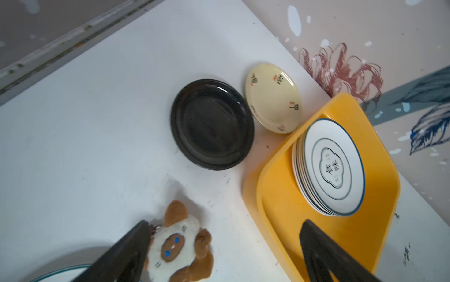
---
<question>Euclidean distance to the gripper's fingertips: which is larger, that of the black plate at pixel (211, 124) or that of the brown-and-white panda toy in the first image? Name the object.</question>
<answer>the black plate</answer>
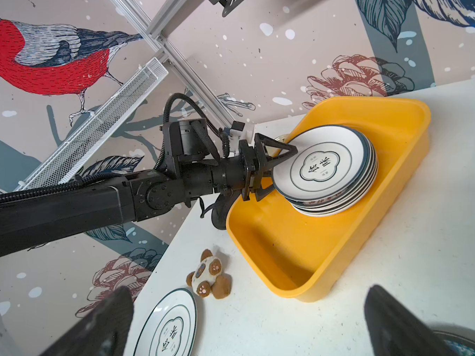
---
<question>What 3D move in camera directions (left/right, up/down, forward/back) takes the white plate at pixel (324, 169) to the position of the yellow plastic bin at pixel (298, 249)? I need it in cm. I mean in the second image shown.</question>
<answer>5.3 centimeters left / 13.2 centimeters down / 2.4 centimeters back</answer>
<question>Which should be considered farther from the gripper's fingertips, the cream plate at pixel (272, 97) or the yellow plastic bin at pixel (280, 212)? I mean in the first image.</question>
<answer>the cream plate</answer>
